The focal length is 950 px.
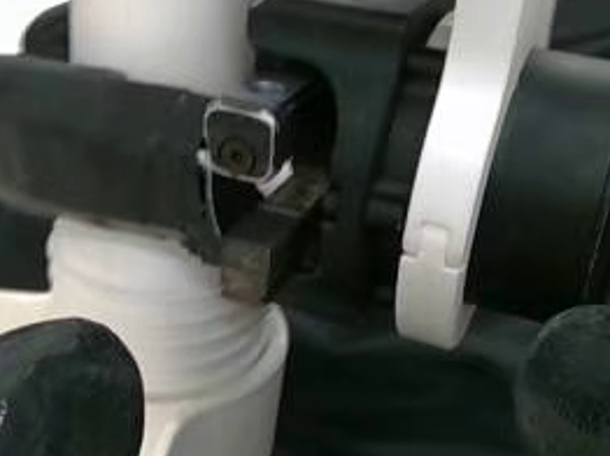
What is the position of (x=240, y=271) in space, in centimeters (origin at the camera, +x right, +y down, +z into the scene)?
(-1.1, 0.7, 16.0)

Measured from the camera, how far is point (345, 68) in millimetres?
160

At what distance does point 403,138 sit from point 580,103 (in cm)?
2.8

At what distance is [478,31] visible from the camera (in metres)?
0.151

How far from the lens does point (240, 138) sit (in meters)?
0.153

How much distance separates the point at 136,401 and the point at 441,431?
149 millimetres

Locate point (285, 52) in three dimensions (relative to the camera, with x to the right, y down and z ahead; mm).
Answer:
(-4, -30, 165)

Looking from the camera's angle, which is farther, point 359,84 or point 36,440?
point 359,84

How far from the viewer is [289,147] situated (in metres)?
0.160

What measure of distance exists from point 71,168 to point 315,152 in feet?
0.143

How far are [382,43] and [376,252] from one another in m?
0.036

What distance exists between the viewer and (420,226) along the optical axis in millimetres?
156

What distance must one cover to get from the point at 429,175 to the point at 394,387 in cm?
11.0

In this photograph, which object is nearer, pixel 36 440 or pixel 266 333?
pixel 36 440

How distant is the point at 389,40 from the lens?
15.6cm

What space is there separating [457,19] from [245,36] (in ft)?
0.130

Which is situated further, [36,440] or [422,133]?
[422,133]

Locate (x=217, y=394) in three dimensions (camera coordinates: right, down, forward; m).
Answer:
(-0.018, 0.035, 0.198)

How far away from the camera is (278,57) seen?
0.167m

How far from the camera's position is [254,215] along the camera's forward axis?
0.163 meters

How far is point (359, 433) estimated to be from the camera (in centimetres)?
23.5
